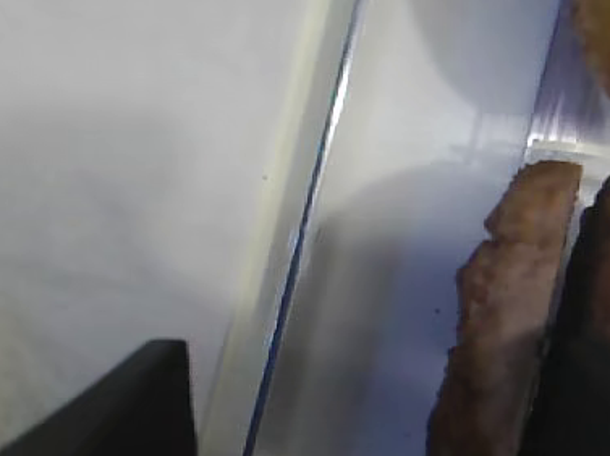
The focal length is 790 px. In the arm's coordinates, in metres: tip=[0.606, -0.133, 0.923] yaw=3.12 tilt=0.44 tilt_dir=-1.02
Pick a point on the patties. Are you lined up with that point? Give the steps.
Patties: at (549, 379)
Where the gripper would land: (469, 300)
Gap right in the picture ≈ 0.025 m
Gap up in the picture ≈ -0.002 m
Picture right, in the arm's axes = (cos(yaw), sin(yaw)) = (cos(3.12), sin(3.12)) = (-1.000, 0.022)
Picture up, in the arm's axes = (-sin(yaw), cos(yaw)) = (-0.022, -1.000)
Move = gap right × picture right + gap up × picture up = 0.025 × (-1.000, 0.022) + (-0.002) × (-0.022, -1.000) = (-0.025, 0.003) m
Goal = tip + move = (0.606, -0.133) + (-0.025, 0.003) = (0.581, -0.130) m
Length of the move = √((-0.025)² + 0.003²) = 0.025 m
Lined up (within 0.02 m)? 0.025 ≥ 0.02, so no
